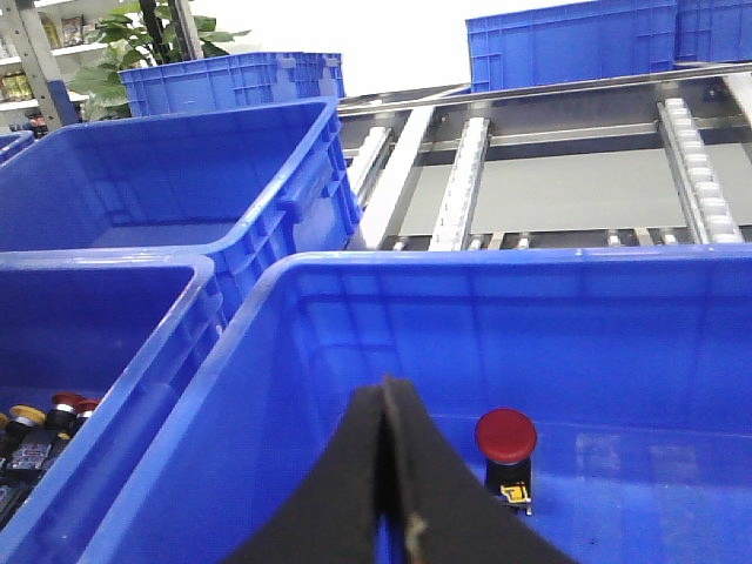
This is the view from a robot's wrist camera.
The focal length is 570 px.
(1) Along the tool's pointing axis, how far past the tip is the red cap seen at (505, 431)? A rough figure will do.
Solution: 8 inches
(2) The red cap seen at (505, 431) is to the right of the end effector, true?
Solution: yes
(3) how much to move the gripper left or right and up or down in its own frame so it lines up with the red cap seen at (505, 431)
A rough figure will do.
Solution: right by 3 inches, down by 6 inches
